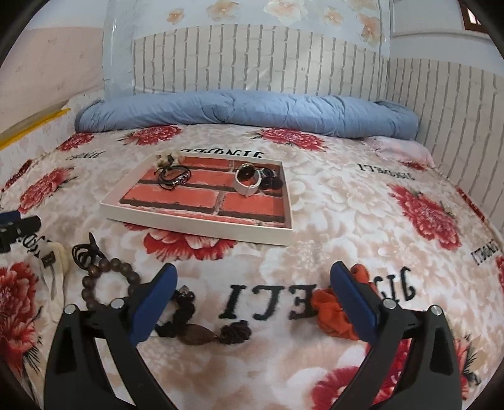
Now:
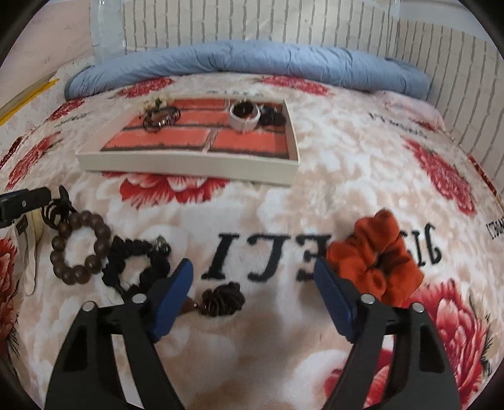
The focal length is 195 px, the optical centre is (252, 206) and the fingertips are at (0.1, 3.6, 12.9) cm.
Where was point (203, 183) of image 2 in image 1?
[215, 243]
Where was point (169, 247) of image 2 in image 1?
[193, 294]
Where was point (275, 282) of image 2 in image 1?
[273, 320]
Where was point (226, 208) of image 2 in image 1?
[235, 265]
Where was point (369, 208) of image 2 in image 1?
[349, 260]
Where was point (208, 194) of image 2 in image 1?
[220, 253]
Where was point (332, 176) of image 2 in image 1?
[320, 235]
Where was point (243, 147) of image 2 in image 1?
[246, 210]
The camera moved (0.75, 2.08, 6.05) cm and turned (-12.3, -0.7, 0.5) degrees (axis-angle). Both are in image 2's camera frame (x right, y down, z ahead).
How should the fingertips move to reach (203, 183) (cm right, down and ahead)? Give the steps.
Match in image 1: (215, 243)
Lens distortion: too large to triangulate
Estimated depth: about 22.1 cm
Right of the camera: about -5.8 cm
Down from the camera: about -2.8 cm
Offset = (right, down, depth) - fingertips = (-5.8, -2.8, 22.1) - (0.1, 3.6, 12.9) = (-5.9, -6.4, 9.2) cm
If I closed now, would that point be between the fingertips? no
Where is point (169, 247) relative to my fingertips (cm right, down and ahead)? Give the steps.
Match in image 1: (193, 294)
Lens distortion: large, but it has little effect on this depth
Without the rotation = (193, 294) rotated by (12.3, 0.7, -0.5) degrees = (200, 248)
Disparity in x = 200 - 169 = 31 px
Pixels from centre = 200 - 252 = -52 px
Depth = (focal length * move right - pixels from centre * move ahead) / disparity = (195 * 0.75 - (-52) * 6.05) / 31 = (146.25 - (-314.6)) / 31 = 460.85 / 31 = 14.9 cm
Right of the camera: about -7.0 cm
Down from the camera: about 3.4 cm
Offset = (right, down, depth) - fingertips = (-7.0, 3.4, 14.9) - (0.1, 3.6, 12.9) = (-7.1, -0.2, 2.0) cm
If I closed now, would that point be between the fingertips? no
